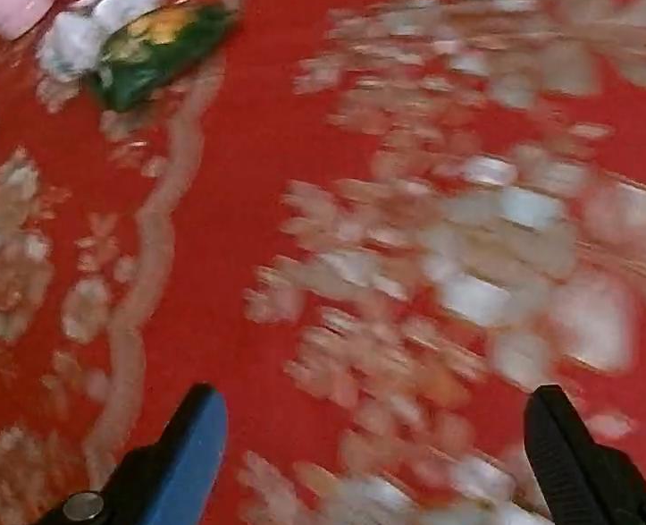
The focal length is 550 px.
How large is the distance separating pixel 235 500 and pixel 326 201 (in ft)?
0.362

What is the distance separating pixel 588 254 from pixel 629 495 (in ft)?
0.334

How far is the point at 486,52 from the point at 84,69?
0.225 m

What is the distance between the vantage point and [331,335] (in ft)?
0.591

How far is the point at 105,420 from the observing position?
200 mm

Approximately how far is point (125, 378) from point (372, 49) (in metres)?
0.172

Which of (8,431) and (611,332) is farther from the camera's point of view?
(8,431)

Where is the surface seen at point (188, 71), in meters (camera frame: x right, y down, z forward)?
(-0.071, -0.099, 0.271)

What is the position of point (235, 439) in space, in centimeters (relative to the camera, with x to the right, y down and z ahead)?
(-3.0, 5.9, 17.7)

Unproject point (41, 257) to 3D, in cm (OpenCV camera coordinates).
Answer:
(-14.3, -0.2, 25.5)

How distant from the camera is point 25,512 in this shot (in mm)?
196

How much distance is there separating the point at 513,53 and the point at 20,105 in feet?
1.054

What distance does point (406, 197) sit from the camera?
19.2 cm

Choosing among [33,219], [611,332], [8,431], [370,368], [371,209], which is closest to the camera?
[611,332]

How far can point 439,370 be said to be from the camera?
16.3 centimetres

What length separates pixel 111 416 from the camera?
19.9cm

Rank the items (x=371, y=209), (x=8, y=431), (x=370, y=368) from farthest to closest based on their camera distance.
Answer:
(x=8, y=431), (x=371, y=209), (x=370, y=368)

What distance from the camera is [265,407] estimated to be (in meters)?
0.178

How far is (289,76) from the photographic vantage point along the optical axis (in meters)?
0.241

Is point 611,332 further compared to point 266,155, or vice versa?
point 266,155

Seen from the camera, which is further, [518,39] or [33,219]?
[33,219]

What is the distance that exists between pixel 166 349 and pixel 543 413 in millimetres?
144

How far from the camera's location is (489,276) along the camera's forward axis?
0.554 ft
